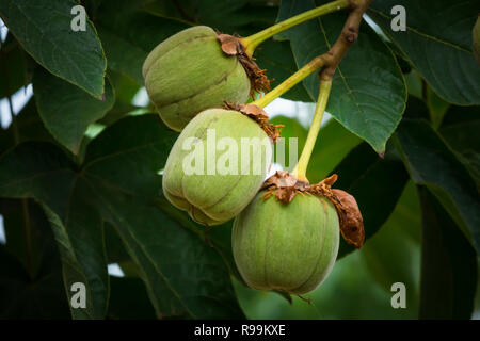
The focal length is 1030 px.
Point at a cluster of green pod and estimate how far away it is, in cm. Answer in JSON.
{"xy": [235, 195], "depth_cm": 46.4}
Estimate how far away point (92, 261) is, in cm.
61.9
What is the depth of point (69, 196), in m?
0.649
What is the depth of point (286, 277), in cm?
47.1
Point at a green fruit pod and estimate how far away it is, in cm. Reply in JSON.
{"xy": [217, 165], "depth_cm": 45.9}
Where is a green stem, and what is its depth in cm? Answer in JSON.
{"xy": [313, 130], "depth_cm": 50.6}
